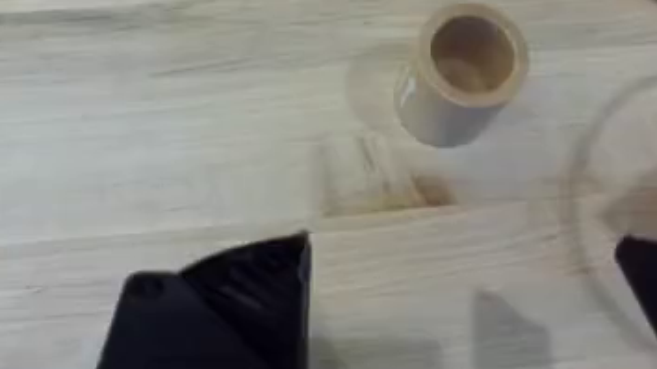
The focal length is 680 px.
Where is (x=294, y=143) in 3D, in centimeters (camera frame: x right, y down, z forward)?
(-1.9, -2.3, 38.2)

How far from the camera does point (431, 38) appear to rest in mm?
345

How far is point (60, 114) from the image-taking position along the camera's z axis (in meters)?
0.37

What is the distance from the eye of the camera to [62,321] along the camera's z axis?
34.1 cm

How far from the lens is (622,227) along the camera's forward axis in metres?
0.39

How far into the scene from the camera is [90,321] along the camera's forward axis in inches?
13.47

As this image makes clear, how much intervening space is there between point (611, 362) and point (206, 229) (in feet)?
0.75

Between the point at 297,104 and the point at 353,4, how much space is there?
0.243 feet

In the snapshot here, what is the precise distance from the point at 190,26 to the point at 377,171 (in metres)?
0.14

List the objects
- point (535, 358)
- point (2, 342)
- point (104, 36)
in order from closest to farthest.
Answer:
point (2, 342), point (535, 358), point (104, 36)

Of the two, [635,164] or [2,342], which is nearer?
[2,342]

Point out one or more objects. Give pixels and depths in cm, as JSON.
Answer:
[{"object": "tan container", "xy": [470, 67], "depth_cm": 37.8}]

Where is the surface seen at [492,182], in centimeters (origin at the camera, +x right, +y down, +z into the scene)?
(9.3, -0.1, 38.7)

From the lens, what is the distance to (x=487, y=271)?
37.2 centimetres

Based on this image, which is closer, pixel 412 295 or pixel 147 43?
pixel 412 295

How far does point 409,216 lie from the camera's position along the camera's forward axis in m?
0.38

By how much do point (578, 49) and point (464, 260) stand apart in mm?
153

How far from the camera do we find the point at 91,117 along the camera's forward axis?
0.37 metres
